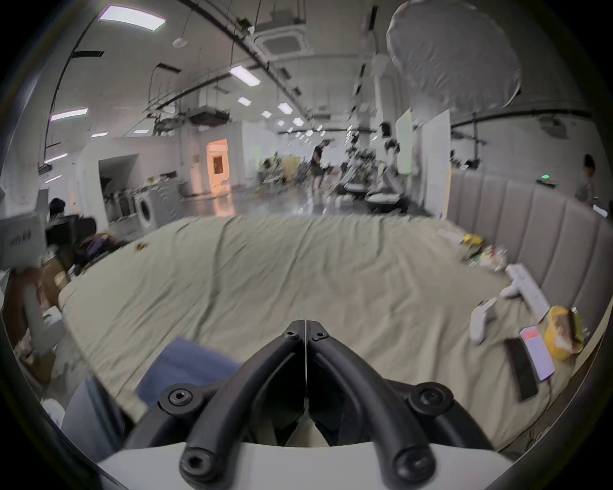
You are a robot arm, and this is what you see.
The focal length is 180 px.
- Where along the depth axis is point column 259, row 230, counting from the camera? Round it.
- roughly 33 in
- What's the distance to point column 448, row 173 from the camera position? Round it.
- roughly 33 in
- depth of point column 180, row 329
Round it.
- roughly 12 in
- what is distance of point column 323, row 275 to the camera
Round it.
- roughly 19 in
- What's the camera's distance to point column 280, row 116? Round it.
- roughly 249 in
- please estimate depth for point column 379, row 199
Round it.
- roughly 104 in
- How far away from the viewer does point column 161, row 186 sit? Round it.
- roughly 78 in
